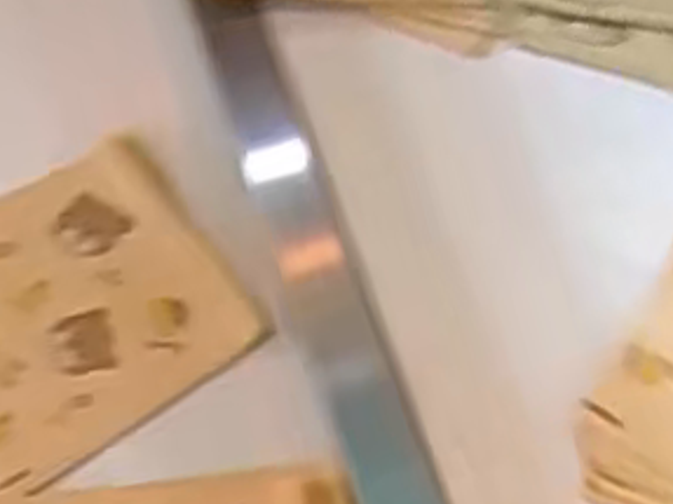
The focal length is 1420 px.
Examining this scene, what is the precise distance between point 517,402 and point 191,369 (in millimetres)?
212

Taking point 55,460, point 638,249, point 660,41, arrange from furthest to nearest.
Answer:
point 55,460
point 660,41
point 638,249

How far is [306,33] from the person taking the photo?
0.618 m

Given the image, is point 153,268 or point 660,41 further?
point 153,268

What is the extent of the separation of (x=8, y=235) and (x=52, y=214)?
23 millimetres

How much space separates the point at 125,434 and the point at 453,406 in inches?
8.11

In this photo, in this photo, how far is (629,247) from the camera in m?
0.538

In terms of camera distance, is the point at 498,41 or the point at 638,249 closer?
the point at 638,249

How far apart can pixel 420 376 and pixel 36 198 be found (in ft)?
0.890

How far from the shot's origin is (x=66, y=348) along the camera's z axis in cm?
69.2

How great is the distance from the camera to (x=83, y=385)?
682 millimetres

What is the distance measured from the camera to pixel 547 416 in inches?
19.99

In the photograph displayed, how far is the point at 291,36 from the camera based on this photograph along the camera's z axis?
61.6 cm

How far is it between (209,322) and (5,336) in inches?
3.83

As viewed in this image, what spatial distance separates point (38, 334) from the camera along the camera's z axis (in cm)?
69.6

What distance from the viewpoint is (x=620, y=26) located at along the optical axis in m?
0.609

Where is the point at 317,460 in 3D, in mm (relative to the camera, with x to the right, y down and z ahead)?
(-8, 94, 641)

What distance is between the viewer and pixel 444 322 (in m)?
0.542

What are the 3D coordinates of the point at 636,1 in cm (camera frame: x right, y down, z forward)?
(13.1, -11.0, 61.2)

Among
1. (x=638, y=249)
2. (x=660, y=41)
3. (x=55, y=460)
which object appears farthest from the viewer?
(x=55, y=460)

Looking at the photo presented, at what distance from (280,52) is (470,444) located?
20.5cm

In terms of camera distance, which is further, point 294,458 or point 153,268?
point 153,268

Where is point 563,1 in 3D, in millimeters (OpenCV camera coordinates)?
(100, -111, 620)
